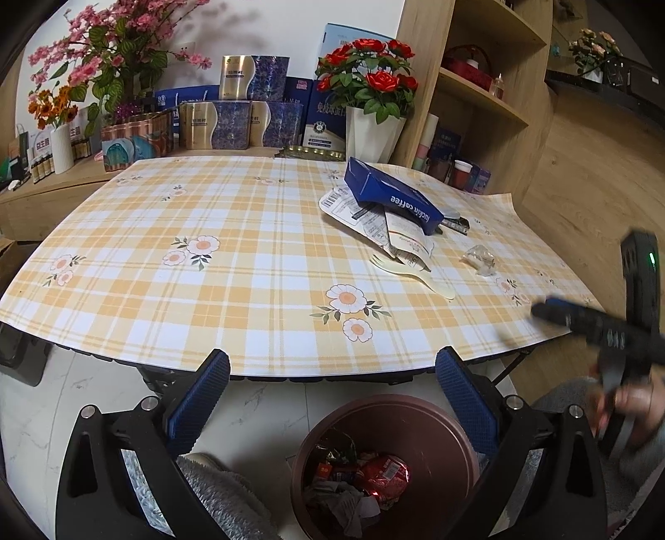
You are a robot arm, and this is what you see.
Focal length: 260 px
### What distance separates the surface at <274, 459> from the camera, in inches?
19.3 inches

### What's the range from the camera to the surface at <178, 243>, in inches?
10.3 inches

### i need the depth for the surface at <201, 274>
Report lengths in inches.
9.2 inches

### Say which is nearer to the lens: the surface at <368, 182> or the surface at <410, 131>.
The surface at <368, 182>

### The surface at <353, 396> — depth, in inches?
26.2 inches

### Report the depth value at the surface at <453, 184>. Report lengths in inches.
30.5 inches

